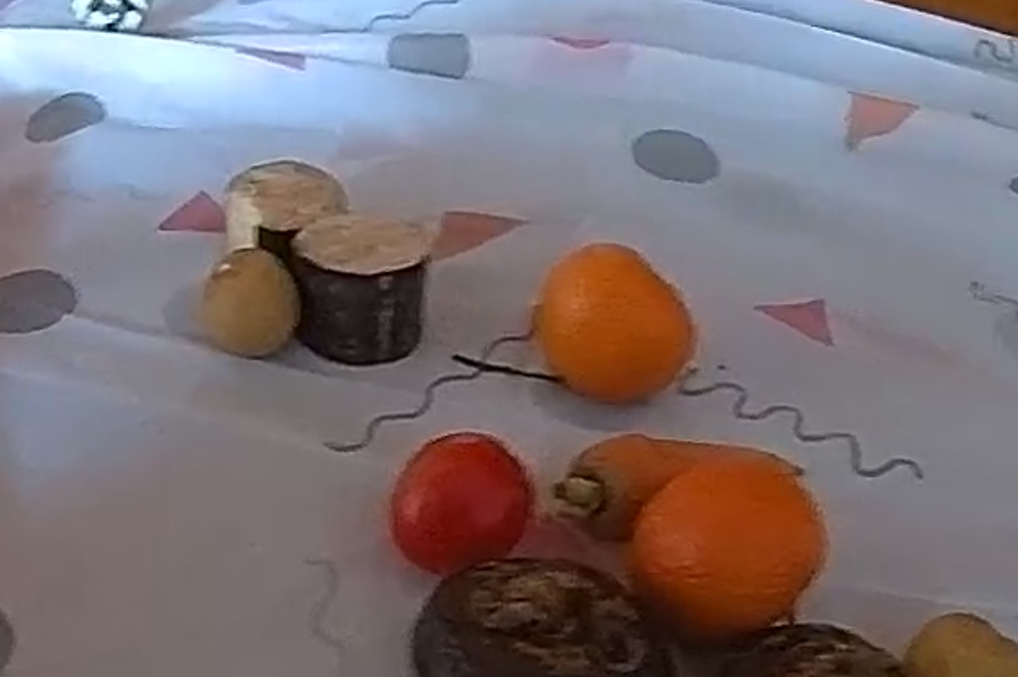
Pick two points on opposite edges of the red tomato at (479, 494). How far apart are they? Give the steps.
True span ≈ 3.0 cm
Opposite edges: (388, 524), (530, 478)
Span in the image = √((530 - 388)² + (524 - 478)²) = 149 px
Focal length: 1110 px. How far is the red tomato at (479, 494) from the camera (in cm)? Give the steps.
Depth = focal length · true span / span in the image = 1110 · 3.0 / 149 = 22.3 cm
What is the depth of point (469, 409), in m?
0.269
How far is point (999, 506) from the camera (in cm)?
25.2
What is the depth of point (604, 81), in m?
0.373
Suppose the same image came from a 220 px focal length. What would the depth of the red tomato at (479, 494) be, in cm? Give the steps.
Depth = focal length · true span / span in the image = 220 · 3.0 / 149 = 4.4 cm
